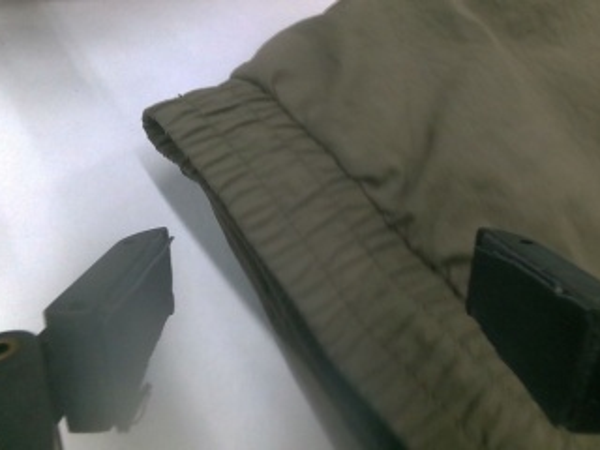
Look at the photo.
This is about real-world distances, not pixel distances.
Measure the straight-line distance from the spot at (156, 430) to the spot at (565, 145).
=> about 7.5 in
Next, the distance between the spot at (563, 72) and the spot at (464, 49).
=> about 2.0 in
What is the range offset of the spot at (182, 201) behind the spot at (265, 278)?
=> about 1.5 in
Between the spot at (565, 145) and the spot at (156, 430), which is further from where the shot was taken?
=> the spot at (565, 145)
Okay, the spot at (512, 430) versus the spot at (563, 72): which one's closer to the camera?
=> the spot at (512, 430)
